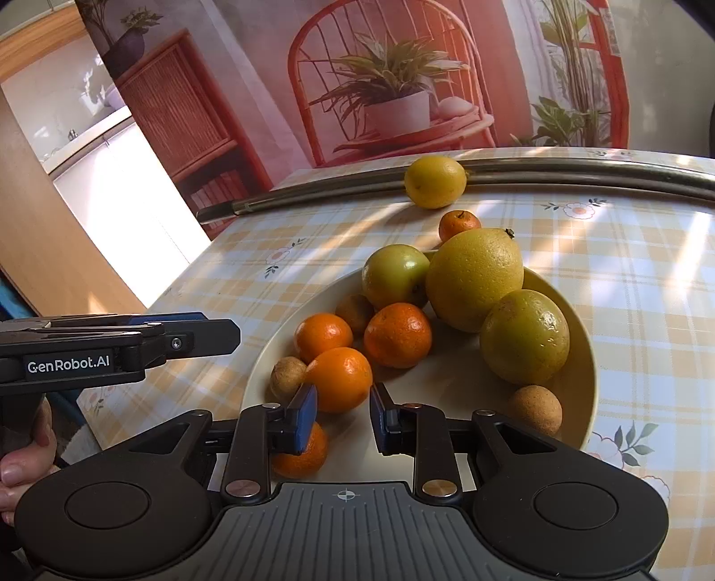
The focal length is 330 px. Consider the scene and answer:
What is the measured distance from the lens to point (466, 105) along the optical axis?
1.944 feet

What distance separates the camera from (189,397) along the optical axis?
257mm

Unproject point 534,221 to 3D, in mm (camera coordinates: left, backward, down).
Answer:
(-168, -250, -80)

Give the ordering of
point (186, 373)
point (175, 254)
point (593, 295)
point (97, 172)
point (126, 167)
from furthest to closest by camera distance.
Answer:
point (175, 254), point (126, 167), point (97, 172), point (186, 373), point (593, 295)

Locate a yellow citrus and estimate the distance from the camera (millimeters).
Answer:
(435, 182), 287 millimeters

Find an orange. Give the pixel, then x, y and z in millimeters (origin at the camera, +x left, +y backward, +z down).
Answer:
(340, 380), at (1, -138, 28)

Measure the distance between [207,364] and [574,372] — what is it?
277 mm

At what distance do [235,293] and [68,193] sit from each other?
1.00 metres

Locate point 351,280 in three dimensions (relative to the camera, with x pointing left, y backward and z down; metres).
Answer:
(-0.006, -0.239, -0.023)

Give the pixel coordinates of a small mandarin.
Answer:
(458, 224)

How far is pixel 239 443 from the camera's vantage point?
7.4cm

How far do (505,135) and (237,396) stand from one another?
2.577 ft

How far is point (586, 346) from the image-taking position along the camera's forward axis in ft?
0.42

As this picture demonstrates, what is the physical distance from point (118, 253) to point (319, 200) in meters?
0.93

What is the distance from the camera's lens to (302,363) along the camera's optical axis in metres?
0.20

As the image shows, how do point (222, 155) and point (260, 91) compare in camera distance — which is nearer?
point (260, 91)

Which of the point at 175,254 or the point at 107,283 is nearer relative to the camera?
the point at 107,283

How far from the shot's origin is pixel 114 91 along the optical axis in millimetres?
1029

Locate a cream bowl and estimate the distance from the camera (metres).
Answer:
[586, 371], 0.123 metres

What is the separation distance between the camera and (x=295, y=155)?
2.148ft

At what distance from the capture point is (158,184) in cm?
106.6

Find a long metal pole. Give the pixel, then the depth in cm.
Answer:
[581, 172], 24.3 cm
